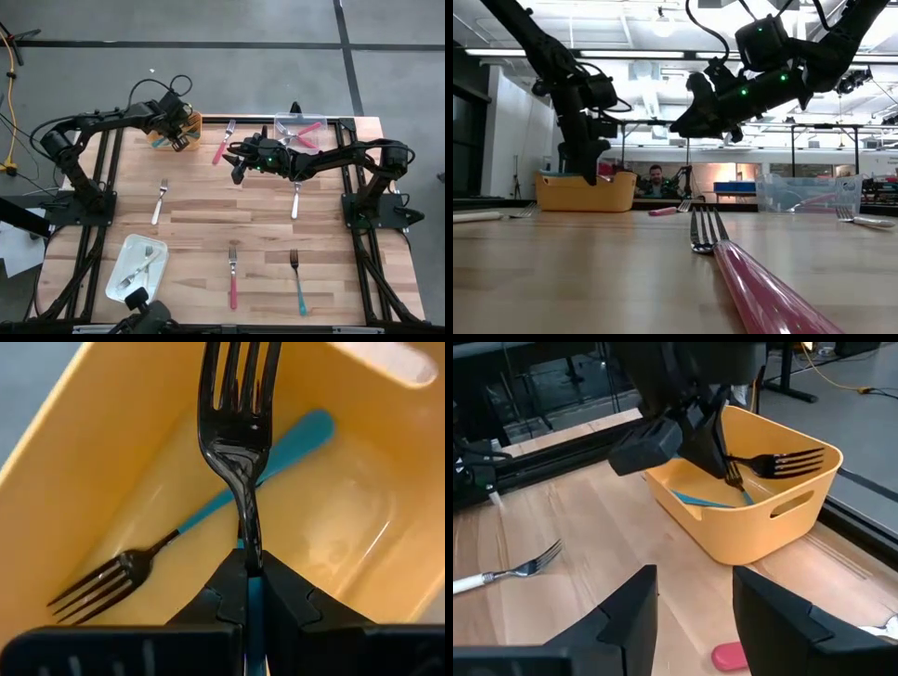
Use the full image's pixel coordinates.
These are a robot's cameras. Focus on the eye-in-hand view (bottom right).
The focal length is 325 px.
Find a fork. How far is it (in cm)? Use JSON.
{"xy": [781, 464], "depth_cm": 34.1}
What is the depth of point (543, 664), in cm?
3.5
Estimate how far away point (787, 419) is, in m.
2.658
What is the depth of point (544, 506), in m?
0.431
